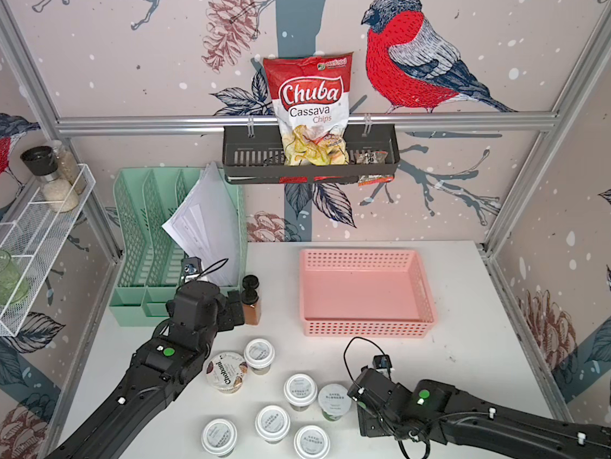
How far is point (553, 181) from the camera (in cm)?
101.5
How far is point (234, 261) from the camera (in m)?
1.136
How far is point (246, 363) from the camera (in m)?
0.918
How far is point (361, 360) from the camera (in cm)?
79.5
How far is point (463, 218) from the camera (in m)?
1.224
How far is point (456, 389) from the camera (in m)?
0.577
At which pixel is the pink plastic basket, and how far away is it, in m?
(348, 292), 1.135 m
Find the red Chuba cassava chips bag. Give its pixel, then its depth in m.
(311, 136), 0.869 m
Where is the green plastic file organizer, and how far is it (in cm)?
(146, 253), 123.2 cm
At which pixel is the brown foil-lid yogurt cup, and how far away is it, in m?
(226, 372), 0.913 m
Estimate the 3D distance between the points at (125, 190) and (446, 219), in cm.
95.1
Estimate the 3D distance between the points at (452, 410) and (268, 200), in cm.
79.2
